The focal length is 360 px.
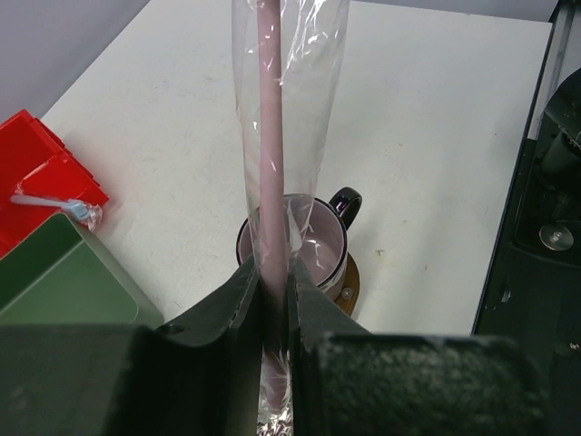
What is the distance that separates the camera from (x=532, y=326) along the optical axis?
12.97 inches

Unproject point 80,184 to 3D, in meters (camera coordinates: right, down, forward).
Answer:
(-0.297, -0.053, 0.505)

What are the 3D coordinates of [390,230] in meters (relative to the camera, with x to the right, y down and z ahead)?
(0.114, 0.009, 0.397)

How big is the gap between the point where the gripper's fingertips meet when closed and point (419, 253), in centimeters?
27.2

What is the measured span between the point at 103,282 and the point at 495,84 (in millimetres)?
559

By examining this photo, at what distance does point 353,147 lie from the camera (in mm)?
457

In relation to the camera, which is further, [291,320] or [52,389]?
[291,320]

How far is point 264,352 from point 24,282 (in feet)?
1.460

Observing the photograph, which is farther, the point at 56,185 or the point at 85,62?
the point at 85,62

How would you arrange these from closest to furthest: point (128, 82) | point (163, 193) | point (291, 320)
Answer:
point (291, 320) < point (163, 193) < point (128, 82)

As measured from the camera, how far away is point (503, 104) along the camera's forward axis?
1.473ft

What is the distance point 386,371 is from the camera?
1.22 inches

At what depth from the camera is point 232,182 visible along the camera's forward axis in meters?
0.465

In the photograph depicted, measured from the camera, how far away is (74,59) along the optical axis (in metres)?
0.654

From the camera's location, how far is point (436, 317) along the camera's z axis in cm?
34.8

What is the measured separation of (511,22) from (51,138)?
656 mm

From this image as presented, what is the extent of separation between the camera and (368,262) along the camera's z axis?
1.262ft

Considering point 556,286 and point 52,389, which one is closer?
point 52,389

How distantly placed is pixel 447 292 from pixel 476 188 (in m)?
0.130

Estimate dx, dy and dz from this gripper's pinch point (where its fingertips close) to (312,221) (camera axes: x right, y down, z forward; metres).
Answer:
(0.027, -0.018, 0.184)

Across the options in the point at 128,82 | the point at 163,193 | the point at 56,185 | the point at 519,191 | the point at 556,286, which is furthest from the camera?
the point at 128,82

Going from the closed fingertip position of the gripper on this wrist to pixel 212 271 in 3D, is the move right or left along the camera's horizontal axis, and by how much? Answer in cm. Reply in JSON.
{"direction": "left", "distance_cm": 8.2}

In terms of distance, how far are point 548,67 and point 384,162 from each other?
10.24 inches

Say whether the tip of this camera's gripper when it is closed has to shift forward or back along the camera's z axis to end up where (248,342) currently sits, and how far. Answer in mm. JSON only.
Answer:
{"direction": "back", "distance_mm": 55}

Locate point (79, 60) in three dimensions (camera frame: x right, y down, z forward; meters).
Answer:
(-0.393, -0.303, 0.663)

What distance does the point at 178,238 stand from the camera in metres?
0.440
